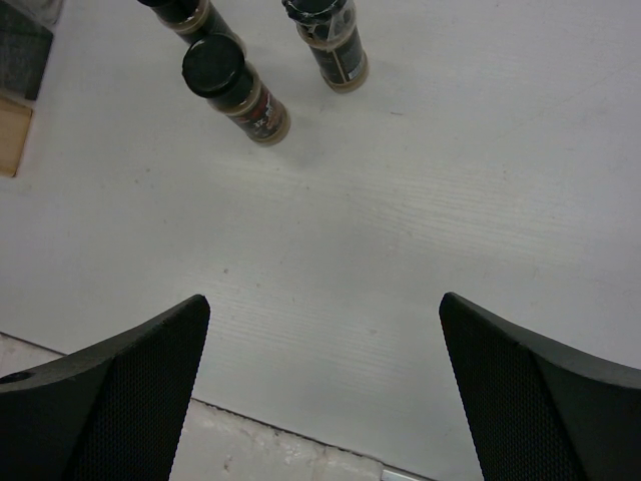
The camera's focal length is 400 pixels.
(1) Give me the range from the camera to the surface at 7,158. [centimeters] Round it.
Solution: 38
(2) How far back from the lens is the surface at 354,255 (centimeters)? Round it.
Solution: 32
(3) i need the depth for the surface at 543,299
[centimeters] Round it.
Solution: 29
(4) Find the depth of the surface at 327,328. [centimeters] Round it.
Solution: 32
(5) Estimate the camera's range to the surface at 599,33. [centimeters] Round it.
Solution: 29
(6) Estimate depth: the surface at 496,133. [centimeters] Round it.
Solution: 30
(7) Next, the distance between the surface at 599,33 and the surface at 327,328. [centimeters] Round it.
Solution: 30
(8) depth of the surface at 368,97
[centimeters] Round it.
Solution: 32
